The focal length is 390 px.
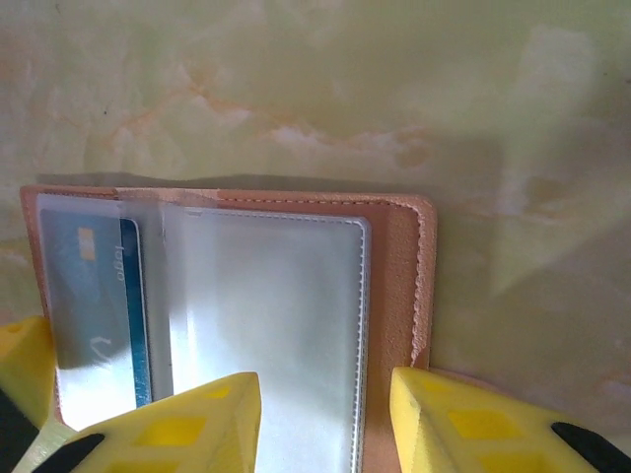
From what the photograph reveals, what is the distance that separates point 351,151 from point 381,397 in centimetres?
6.3

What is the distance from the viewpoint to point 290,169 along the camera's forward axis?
0.10 metres

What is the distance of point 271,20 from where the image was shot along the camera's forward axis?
0.10 metres

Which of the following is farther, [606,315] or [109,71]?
[109,71]

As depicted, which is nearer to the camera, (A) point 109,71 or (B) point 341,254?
(B) point 341,254

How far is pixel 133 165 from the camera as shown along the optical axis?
0.13 meters

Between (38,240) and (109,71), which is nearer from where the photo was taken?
(109,71)

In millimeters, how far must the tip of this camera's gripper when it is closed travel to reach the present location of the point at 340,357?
10

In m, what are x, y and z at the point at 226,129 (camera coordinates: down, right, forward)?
(-0.031, -0.027, 0.111)

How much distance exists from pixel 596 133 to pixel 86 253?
0.494 feet

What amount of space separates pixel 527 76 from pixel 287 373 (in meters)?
0.09

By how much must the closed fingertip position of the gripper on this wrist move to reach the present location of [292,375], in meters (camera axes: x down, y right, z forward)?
(0.003, -0.009, 0.015)

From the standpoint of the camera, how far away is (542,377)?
0.08 metres

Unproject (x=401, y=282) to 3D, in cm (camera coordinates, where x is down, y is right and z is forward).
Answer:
(1.1, 2.0, 9.1)

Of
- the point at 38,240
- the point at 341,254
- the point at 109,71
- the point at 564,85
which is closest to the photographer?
the point at 564,85

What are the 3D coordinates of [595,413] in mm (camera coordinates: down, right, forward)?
(37, 58, 79)

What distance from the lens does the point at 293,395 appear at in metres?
0.11

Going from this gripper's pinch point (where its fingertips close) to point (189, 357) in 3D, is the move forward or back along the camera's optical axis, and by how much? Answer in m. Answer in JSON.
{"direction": "forward", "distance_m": 0.031}

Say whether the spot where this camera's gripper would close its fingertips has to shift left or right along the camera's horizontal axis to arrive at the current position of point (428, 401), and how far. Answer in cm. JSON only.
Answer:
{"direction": "right", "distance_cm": 1.9}

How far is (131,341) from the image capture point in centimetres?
13.2

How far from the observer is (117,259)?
12.7cm

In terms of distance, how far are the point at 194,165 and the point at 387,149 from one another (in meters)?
0.06

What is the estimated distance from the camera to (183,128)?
0.387 feet

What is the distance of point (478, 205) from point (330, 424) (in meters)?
0.07

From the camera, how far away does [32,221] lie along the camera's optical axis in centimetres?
15.2

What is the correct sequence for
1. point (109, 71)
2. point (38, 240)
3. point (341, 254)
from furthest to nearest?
point (38, 240) → point (109, 71) → point (341, 254)
